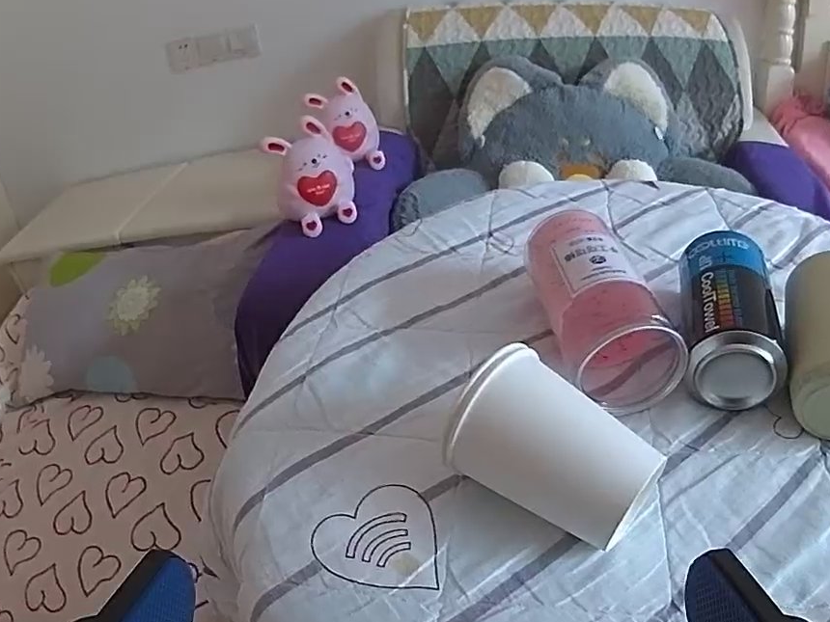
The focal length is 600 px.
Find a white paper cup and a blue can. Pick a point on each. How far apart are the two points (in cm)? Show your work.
White paper cup: at (526, 434), depth ≈ 26.2 cm
Blue can: at (735, 369), depth ≈ 30.4 cm
Offset in the image plane ≈ 13.2 cm
Depth offset = 30.4 − 26.2 = 4.2 cm
Distance = √(offset in the image plane² + depth offset²) = √(13.2² + 4.2²) = 13.9 cm
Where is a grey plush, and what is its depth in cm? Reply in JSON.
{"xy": [558, 125], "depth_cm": 92.5}
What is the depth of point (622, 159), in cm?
92.5
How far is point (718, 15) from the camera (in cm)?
97.1
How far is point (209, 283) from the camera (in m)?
0.992
